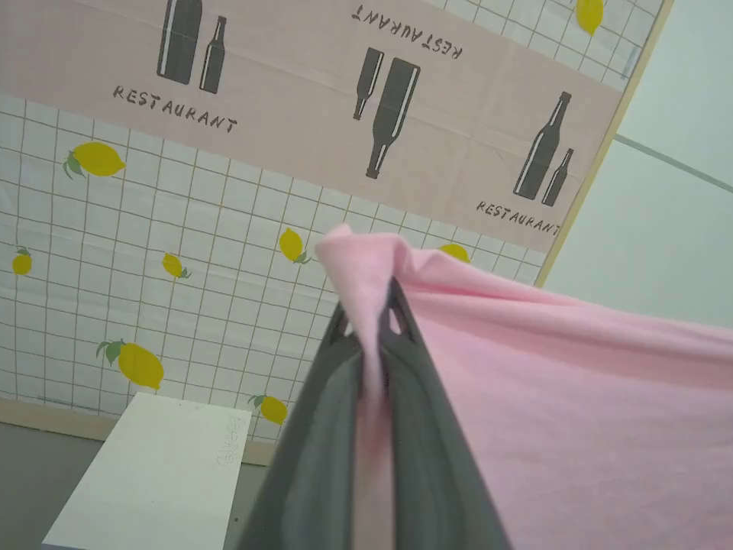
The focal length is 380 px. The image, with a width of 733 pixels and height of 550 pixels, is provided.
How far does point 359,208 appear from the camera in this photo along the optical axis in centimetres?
61.1

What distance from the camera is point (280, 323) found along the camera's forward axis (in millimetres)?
667

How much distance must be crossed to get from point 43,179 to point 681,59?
3.843 feet

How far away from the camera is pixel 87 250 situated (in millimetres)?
568

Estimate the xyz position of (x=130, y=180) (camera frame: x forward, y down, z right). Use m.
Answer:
(0.540, -0.142, -0.354)

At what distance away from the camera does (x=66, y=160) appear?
51.4 cm

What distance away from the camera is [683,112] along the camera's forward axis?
0.775 metres

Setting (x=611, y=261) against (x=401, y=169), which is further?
(x=611, y=261)

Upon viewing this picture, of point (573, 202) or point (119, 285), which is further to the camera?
point (573, 202)

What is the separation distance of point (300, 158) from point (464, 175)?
0.272 metres

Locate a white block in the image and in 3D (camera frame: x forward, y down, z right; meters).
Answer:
(153, 474), at (0.554, 0.302, -0.322)

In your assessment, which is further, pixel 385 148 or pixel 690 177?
pixel 690 177

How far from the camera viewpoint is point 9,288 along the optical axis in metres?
0.573

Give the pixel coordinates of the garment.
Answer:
(595,428)

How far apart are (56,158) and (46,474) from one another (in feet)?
1.804

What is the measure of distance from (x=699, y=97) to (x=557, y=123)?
1.434 feet

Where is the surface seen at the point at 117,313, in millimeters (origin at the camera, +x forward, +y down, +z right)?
(616, 65, -421)

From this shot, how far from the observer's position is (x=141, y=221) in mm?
564

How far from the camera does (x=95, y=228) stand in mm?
558
